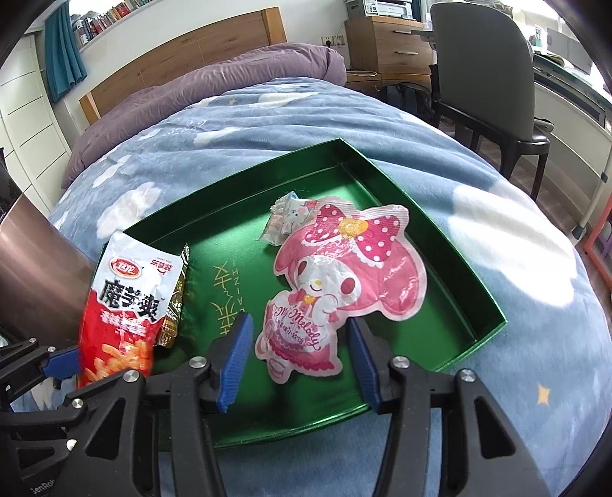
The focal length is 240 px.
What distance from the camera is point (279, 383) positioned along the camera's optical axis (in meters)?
0.119

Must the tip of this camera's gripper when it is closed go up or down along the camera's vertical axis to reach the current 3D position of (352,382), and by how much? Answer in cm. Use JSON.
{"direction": "down", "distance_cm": 3.3}

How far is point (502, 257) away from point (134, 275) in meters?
0.280

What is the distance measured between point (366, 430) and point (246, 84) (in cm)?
110.3

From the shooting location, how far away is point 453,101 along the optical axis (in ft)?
1.936

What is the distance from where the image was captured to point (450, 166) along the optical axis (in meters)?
0.204

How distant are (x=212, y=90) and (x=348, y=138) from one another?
0.877m

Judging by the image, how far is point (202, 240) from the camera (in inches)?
8.38

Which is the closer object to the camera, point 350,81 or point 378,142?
point 378,142

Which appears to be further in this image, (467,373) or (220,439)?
(220,439)

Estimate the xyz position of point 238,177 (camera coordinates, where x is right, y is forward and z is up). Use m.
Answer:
(-0.060, 0.218, 0.076)

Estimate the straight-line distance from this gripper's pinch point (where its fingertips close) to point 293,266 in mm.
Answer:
34

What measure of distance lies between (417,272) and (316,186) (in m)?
0.147

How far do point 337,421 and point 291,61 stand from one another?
115.3 centimetres

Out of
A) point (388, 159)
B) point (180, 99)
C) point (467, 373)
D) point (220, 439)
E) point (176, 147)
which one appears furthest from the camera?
point (180, 99)

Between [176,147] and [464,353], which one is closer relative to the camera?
[464,353]

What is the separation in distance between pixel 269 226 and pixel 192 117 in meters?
0.664

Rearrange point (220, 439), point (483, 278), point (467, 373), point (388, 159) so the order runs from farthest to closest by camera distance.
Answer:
point (388, 159), point (483, 278), point (220, 439), point (467, 373)

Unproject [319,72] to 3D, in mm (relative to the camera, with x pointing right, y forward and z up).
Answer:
(93, 829, 827)

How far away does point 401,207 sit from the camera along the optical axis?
12.7 cm

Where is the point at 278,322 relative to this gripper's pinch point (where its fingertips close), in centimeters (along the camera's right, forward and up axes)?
(-1.2, -0.6, 0.0)

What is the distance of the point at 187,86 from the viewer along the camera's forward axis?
30.09 inches

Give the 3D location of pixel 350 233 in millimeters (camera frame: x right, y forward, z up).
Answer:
(29, 131, 12)

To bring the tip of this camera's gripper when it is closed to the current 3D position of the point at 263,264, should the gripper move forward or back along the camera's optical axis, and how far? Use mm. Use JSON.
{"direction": "forward", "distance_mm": 50}

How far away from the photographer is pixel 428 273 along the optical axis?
0.143m

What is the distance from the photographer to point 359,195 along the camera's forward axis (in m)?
0.203

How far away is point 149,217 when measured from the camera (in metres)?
0.212
